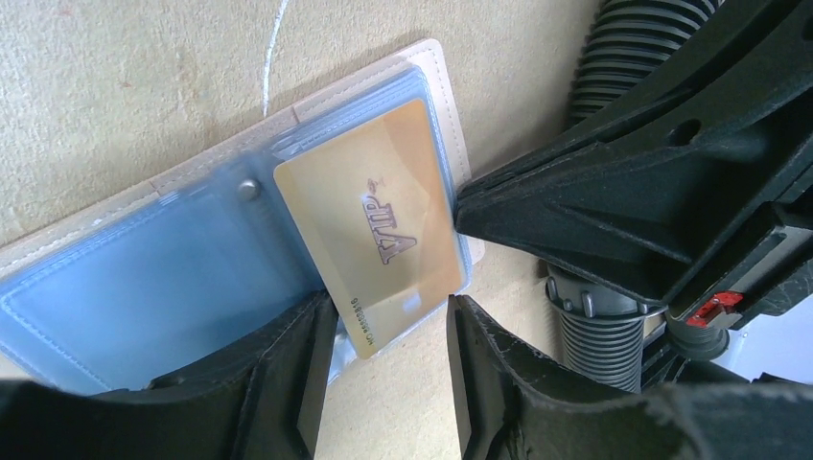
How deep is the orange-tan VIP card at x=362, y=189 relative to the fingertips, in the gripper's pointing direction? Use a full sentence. To be level with the orange-tan VIP card, the gripper must still advance 0.8 inches.
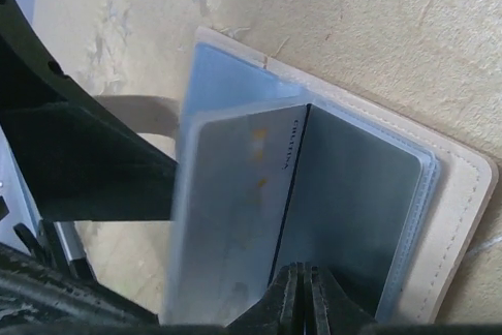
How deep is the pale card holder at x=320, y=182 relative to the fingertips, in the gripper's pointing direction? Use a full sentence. To be level with the pale card holder, the gripper must still advance 1.1 inches.
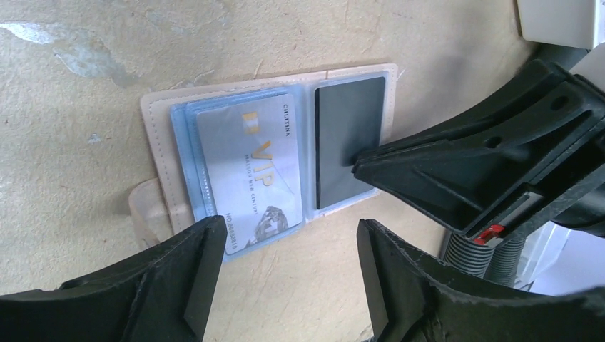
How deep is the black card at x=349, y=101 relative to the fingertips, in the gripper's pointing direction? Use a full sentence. To be level with the black card, the gripper must still advance 3.3 inches.
